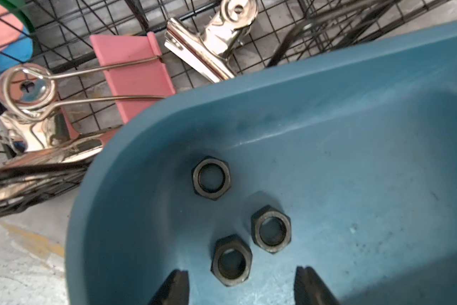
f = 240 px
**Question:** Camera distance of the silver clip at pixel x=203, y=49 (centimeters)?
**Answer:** 13.0

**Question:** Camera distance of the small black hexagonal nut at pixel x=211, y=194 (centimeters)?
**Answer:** 12.7

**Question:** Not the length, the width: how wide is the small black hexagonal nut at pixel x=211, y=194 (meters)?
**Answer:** 0.022

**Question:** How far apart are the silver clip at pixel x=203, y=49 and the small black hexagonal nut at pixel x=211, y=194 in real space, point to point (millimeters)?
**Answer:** 73

